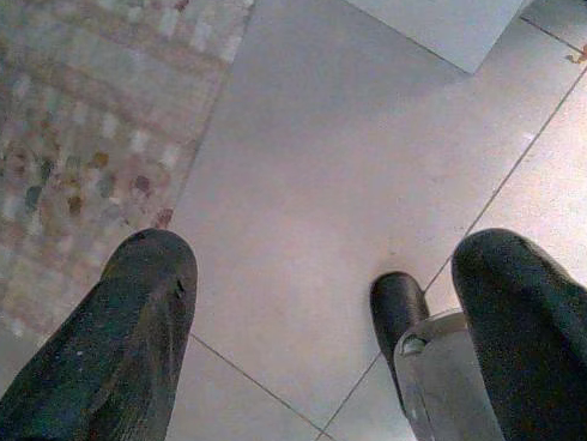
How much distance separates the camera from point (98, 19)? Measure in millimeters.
666
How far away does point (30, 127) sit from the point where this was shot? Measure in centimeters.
70
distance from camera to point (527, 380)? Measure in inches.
3
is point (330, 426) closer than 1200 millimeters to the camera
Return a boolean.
True
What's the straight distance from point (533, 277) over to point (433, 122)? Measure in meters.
0.54
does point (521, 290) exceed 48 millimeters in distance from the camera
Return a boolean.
True
